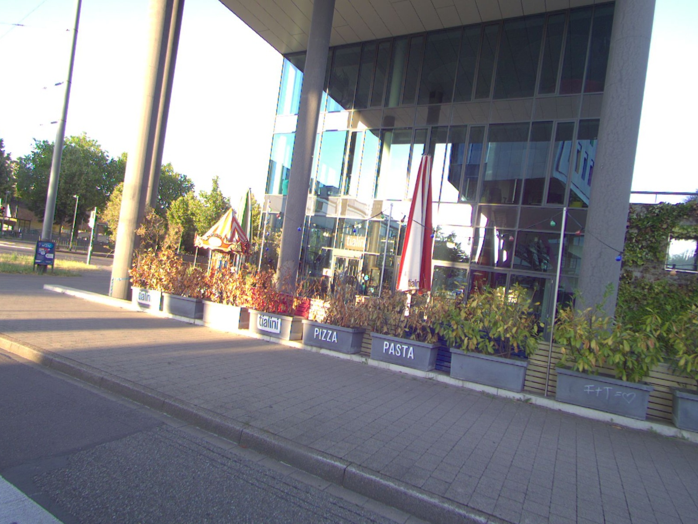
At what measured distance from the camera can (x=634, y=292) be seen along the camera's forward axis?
55.7ft

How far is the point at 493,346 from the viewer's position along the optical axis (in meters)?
6.19

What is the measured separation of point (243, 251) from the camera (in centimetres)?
1145

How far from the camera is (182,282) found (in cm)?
911

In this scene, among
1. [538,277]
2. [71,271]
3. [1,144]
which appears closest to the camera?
[538,277]

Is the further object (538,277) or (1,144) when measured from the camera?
(1,144)

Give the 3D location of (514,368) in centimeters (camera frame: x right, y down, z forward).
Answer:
(225, 139, 592)

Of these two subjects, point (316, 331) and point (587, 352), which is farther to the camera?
point (316, 331)

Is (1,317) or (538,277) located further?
(538,277)

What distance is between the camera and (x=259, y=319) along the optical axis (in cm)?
800

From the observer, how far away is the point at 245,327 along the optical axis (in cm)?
838

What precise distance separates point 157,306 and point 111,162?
231ft

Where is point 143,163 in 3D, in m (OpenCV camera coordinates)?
(-5.50, -2.54, 11.34)

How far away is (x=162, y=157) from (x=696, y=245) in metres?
19.3

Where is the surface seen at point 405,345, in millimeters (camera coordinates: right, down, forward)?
(865, 1239, 6651)

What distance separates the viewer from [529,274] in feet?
46.0

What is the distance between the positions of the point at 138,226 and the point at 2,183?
51.3 m

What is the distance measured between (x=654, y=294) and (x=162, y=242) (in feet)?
57.2

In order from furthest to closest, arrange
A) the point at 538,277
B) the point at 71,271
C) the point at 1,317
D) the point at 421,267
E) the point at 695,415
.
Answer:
1. the point at 71,271
2. the point at 538,277
3. the point at 421,267
4. the point at 1,317
5. the point at 695,415

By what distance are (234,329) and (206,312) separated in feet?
2.64

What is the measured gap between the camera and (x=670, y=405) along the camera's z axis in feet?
18.2

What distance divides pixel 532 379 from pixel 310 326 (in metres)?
3.56

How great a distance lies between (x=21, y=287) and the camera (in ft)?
37.8
